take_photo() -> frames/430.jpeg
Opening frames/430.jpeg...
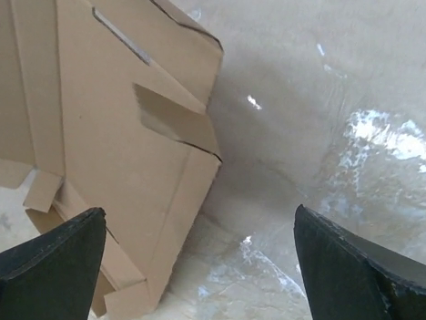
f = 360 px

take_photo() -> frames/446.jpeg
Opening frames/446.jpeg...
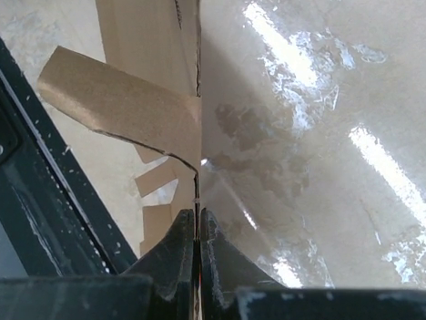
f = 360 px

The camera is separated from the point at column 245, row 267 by 8.5 cm.
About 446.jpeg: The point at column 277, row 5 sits 37.3 cm from the camera.
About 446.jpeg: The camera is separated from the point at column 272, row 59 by 37.2 cm.
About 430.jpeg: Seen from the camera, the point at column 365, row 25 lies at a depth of 24.0 cm.
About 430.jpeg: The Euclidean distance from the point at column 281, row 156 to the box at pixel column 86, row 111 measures 14.1 cm.
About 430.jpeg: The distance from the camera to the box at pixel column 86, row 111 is 24.7 cm.
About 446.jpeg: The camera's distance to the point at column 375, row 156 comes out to 33.5 cm.
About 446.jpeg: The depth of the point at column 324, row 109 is 35.3 cm.
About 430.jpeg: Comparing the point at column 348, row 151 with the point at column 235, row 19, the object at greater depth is the point at column 235, row 19.
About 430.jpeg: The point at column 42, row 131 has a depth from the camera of 30.0 cm.
